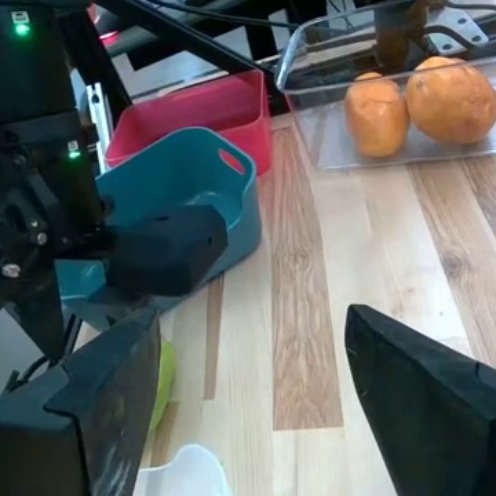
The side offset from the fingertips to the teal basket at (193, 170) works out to 0.031 m to the left.
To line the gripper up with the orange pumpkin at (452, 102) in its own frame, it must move 0.042 m up.
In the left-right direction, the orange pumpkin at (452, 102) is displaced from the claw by 0.193 m to the right.
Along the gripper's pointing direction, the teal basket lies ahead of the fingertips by 0.389 m.
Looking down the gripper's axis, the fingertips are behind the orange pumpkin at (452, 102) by 0.303 m.
